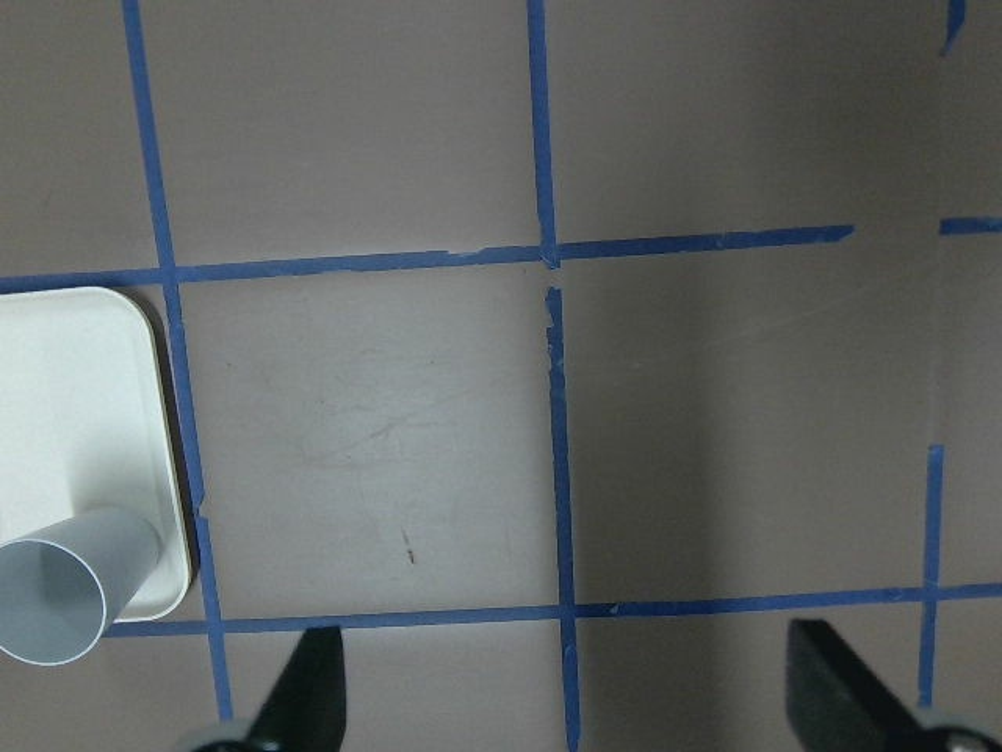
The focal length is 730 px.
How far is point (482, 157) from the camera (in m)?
0.440
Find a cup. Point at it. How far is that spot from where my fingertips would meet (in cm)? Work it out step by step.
Where the fingertips would meet: at (561, 639), depth ≈ 16.0 cm
Cup: at (47, 614), depth ≈ 43.9 cm
Forward = object depth − fingertip depth = 43.9 − 16.0 = 27.9 cm
Right of the fingertips ≈ -29.0 cm
Down from the fingertips ≈ 8.6 cm
Straight-line distance = √(forward² + right² + down²) = √(27.9² + (-29.0)² + 8.6²) = 41.2 cm
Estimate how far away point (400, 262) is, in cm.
45.2
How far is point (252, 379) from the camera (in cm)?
46.7
